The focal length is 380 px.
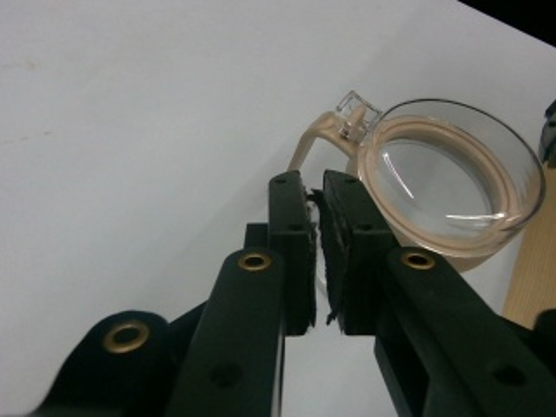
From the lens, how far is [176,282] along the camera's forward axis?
0.220m

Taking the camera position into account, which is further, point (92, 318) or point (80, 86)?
point (80, 86)

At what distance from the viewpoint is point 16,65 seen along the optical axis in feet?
0.943

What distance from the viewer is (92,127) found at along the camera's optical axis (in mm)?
269

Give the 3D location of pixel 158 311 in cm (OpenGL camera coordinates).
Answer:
(-6.6, -5.7, -20.9)

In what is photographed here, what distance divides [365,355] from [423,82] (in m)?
0.281

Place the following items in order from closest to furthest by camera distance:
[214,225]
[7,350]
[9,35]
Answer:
[7,350] → [214,225] → [9,35]

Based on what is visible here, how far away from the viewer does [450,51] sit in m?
0.419

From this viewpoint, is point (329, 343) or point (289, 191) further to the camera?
point (329, 343)

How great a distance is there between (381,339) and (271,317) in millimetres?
32

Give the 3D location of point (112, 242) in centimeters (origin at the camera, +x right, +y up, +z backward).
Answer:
(-9.9, -2.0, -22.6)

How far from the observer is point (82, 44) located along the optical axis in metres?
0.314

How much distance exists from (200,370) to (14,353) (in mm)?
186

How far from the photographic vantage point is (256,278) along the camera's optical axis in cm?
7.2

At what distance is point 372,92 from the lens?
35.1cm

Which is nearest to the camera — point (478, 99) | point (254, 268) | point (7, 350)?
point (254, 268)

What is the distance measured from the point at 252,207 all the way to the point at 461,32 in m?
0.370

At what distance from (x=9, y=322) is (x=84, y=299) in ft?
0.115

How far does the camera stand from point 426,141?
191 millimetres

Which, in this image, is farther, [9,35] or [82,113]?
[9,35]

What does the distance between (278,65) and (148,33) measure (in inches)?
4.70

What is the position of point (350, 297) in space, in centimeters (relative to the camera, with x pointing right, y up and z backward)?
(1.6, -2.0, -8.6)

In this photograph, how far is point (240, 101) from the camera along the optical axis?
312mm
